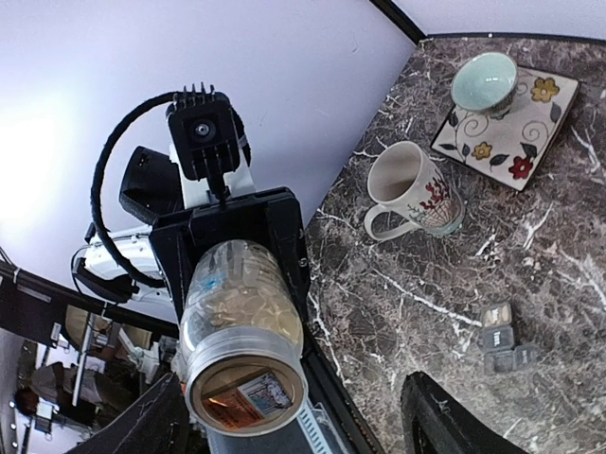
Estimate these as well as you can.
Prompt: Tell me the distance between the camera and the flowered tile at (544, 113). Give it in m. Just the number.
Response: 0.353

Prompt: Tell me the distance between the camera and the point at (485, 218). Give it in m. Just the number.
Response: 0.409

Prompt: Tell me the distance between the camera and the point at (477, 234). Give it in m. Just the number.
Response: 0.411

Prompt: Tell me the distance between the camera and the pale bowl at (483, 84). Give it in m. Just the number.
Response: 0.427

Prompt: Tell me the distance between the camera and the point at (241, 108). Give it in m. Just the number.
Response: 0.668

Prompt: Tell me the distance between the camera and the point at (290, 339). Give it in m. Just the number.
Response: 0.114

